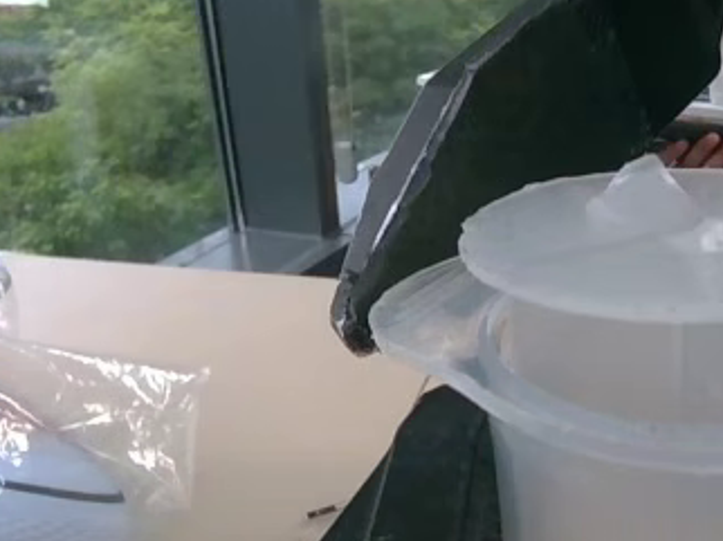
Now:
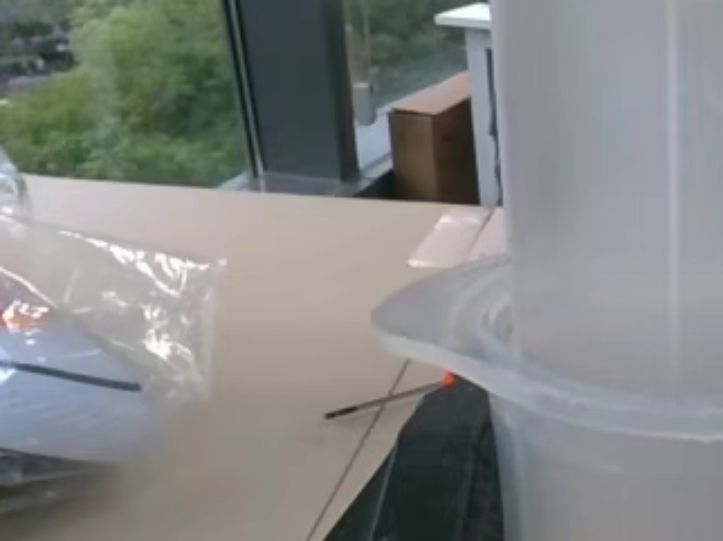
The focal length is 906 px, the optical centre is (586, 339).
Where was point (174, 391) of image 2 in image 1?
[156, 501]
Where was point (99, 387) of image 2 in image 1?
[83, 502]
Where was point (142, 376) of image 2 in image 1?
[126, 487]
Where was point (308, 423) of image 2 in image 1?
[290, 522]
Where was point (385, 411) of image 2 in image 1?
hidden
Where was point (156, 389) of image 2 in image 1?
[139, 500]
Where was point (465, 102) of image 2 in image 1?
hidden
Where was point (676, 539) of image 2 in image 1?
moved
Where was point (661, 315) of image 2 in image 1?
moved
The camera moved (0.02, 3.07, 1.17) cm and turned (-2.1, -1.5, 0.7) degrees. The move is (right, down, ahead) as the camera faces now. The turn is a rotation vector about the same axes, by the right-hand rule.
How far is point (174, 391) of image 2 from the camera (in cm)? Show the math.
Same point in image 1: (156, 501)
Lens distortion: small
With the camera's turn undone = (156, 501) rotated by (2.1, 1.5, -0.7) degrees = (189, 470)
Shift in y = 470 - 391 = 79 px
Pixels from centre = 470 - 339 = 131 px
Depth = (focal length * move down - pixels from centre * move ahead) / shift = (906 * 3.07 - 131 * 1.17) / 79 = (2781.42 - 153.27) / 79 = 2628.15 / 79 = 33.3 cm
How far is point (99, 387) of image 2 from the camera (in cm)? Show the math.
Same point in image 1: (83, 502)
Lens distortion: small
With the camera's turn undone = (83, 502) rotated by (2.1, 1.5, -0.7) degrees = (118, 472)
Shift in y = 472 - 387 = 85 px
Pixels from centre = 472 - 339 = 133 px
Depth = (focal length * move down - pixels from centre * move ahead) / shift = (906 * 3.07 - 133 * 1.17) / 85 = (2781.42 - 155.61) / 85 = 2625.81 / 85 = 30.9 cm
